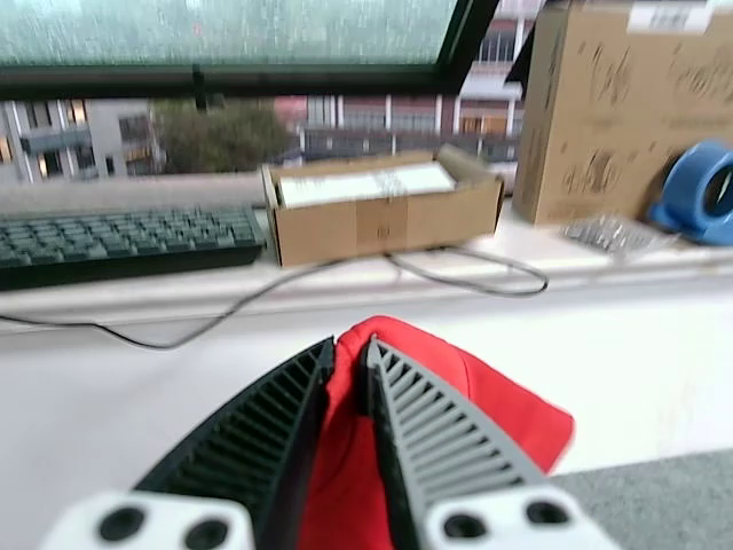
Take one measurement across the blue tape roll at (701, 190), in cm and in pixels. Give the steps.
Physical size: about 8.3 cm
Opposite edges: (690, 148), (690, 238)
Size in the image = 238 - 148 = 90 px
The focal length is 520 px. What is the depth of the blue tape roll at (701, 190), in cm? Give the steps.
Distance = focal length * physical size / size in the image = 520 * 8.3 / 90 = 48.0 cm
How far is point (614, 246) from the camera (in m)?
0.463
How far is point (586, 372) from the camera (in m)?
0.523
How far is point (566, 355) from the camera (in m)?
0.507
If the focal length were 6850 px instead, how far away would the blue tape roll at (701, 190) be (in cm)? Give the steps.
Distance = focal length * physical size / size in the image = 6850 * 8.3 / 90 = 631.7 cm
